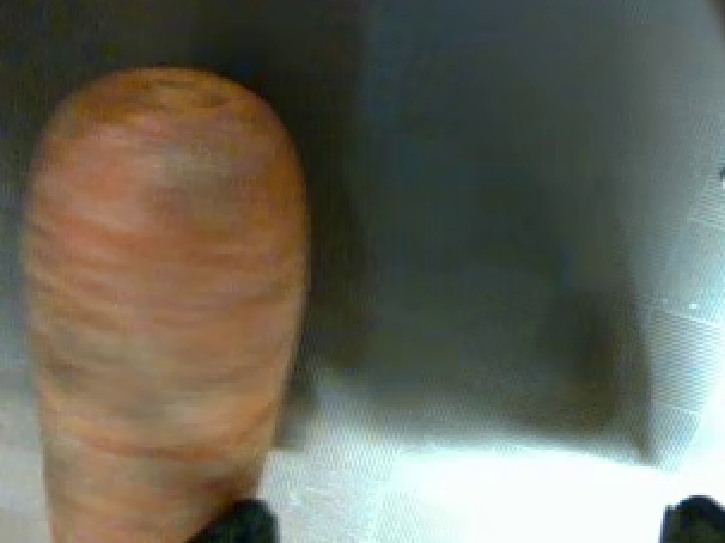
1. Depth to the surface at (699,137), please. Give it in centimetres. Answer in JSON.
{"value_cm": 8.4}
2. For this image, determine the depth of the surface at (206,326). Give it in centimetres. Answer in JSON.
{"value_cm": 8.6}
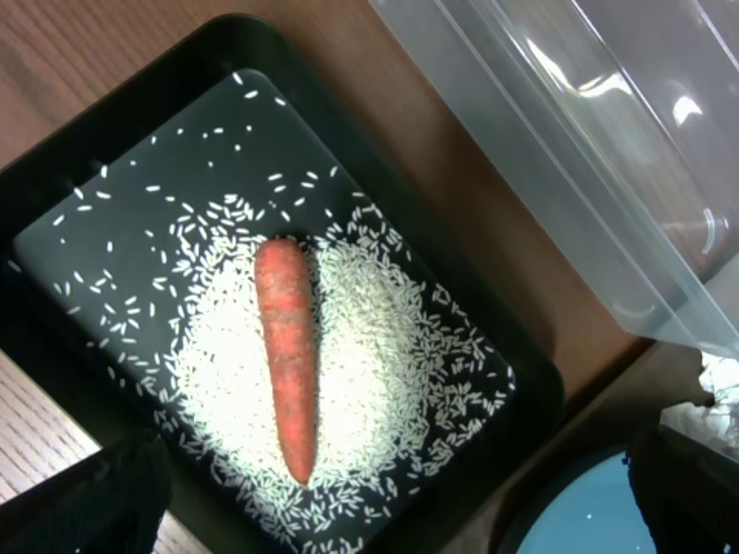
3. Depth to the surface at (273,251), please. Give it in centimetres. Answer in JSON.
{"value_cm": 25.6}
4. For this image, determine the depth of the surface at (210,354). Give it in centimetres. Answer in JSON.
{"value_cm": 27.2}
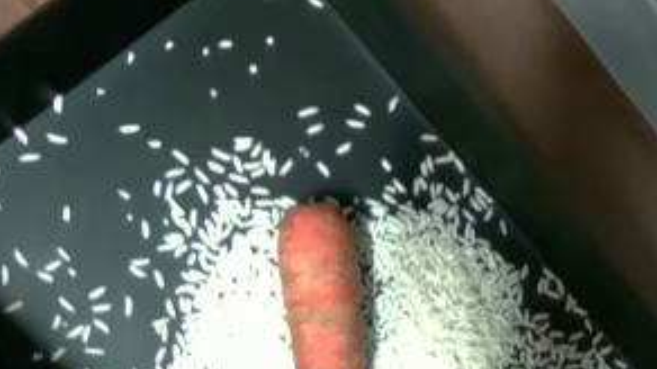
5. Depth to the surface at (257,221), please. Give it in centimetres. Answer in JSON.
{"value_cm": 28.4}
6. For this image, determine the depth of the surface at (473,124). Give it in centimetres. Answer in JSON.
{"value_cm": 27.4}
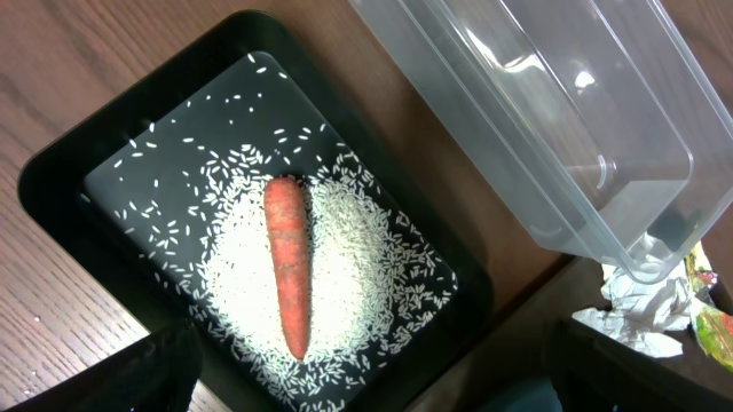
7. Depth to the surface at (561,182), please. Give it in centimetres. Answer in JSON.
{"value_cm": 22.9}
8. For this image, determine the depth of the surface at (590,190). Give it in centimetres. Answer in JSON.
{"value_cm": 34.0}
